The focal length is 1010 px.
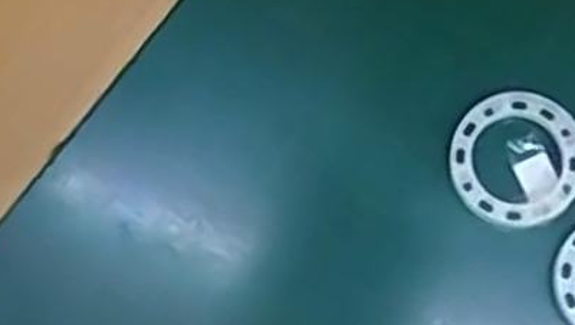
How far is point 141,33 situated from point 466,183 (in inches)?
3.96

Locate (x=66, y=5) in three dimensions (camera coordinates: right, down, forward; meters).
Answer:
(-0.063, -0.045, 0.295)

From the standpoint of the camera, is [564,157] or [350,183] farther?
[350,183]

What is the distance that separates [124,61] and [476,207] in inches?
4.21

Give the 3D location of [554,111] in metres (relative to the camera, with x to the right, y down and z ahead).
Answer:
(0.073, -0.014, 0.273)

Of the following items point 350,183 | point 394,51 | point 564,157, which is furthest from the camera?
point 350,183

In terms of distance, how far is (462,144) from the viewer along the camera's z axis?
0.275m

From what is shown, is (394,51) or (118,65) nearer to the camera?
(118,65)

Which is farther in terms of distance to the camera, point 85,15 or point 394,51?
point 394,51

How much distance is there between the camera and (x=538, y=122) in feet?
0.901

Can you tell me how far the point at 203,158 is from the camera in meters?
0.509

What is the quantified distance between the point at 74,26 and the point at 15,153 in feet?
0.130

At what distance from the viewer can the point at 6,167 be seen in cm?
28.6

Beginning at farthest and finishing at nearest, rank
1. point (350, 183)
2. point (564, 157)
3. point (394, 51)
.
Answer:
point (350, 183) → point (394, 51) → point (564, 157)

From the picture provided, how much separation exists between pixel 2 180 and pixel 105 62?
0.141 ft

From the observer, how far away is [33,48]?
11.57 inches

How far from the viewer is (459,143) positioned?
27.5cm

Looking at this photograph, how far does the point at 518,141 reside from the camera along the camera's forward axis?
0.277 metres

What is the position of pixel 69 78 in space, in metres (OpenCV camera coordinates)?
(-0.062, -0.024, 0.292)

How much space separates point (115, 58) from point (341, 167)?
233 millimetres

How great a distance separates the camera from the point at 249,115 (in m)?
0.489

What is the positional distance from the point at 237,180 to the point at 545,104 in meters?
0.262

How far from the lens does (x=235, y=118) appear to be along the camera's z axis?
1.611 ft
